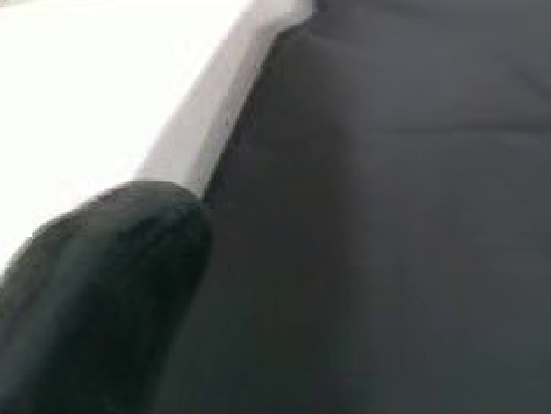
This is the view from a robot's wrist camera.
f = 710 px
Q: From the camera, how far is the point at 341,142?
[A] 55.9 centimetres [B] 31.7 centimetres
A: B
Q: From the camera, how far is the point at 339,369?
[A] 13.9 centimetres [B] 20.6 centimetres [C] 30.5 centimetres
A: B
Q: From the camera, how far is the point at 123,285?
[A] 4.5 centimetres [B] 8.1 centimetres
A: B
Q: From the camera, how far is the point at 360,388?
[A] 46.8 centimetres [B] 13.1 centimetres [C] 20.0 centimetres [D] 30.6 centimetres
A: C
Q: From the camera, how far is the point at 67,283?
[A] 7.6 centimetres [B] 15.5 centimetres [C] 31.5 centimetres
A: A
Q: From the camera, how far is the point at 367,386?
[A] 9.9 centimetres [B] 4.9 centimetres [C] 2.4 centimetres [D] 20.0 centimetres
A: D
